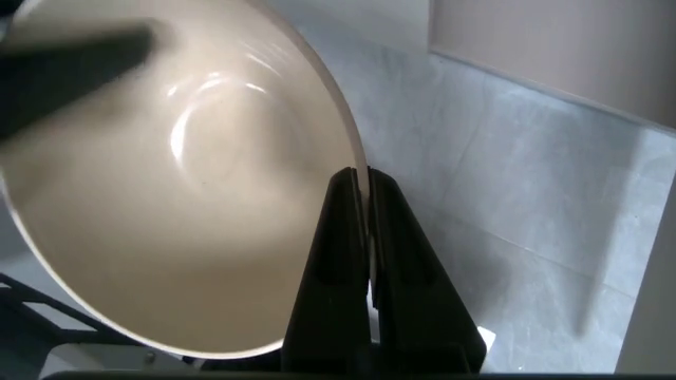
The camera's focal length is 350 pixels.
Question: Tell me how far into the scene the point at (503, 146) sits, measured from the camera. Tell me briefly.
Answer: Around 65.2 centimeters.

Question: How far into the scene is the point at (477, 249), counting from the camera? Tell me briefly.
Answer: Somewhere near 67.1 centimeters.

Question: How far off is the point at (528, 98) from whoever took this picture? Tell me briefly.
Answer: It's 63.8 centimeters away.

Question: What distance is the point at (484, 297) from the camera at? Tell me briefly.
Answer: The point at (484, 297) sits about 67.2 centimeters away.

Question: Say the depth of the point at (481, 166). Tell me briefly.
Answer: It's roughly 66.4 centimeters from the lens.

